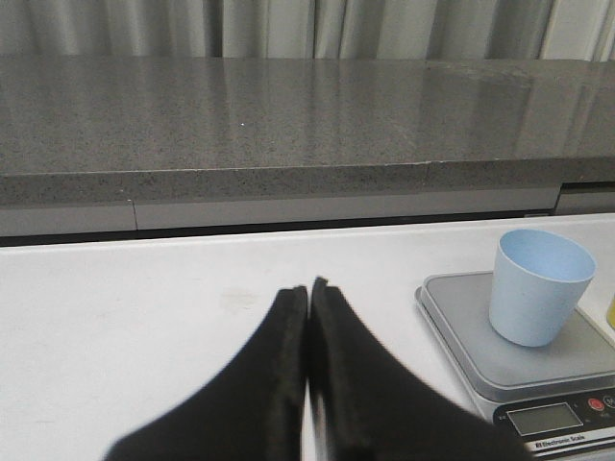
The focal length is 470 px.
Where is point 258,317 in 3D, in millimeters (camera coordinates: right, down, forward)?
(-51, 112, 486)

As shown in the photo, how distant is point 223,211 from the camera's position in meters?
0.608

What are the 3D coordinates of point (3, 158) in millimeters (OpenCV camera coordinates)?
(-363, -60, 566)

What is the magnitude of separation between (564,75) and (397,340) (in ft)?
2.922

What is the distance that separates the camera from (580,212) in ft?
2.337

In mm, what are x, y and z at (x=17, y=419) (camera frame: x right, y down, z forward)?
(-230, 167, 375)

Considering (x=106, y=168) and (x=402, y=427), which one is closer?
(x=402, y=427)

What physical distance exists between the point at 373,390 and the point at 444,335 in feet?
1.304

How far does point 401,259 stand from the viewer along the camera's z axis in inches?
23.04

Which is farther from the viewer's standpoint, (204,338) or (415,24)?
(415,24)

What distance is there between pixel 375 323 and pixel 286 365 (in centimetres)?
42.1

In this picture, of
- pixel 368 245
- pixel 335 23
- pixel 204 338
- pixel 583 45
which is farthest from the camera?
pixel 583 45

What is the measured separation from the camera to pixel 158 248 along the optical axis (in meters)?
0.585

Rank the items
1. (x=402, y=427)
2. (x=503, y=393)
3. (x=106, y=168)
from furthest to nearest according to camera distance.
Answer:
(x=106, y=168), (x=503, y=393), (x=402, y=427)

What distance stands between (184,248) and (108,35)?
72.5 cm

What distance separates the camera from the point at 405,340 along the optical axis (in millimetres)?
466

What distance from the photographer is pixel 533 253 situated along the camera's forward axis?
1.390ft

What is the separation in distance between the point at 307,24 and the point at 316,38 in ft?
0.158

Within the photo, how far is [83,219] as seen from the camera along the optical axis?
1.909 ft

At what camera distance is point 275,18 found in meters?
1.092

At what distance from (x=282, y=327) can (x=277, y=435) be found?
0.119 feet

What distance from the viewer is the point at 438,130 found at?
28.34 inches

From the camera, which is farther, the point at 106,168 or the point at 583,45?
the point at 583,45
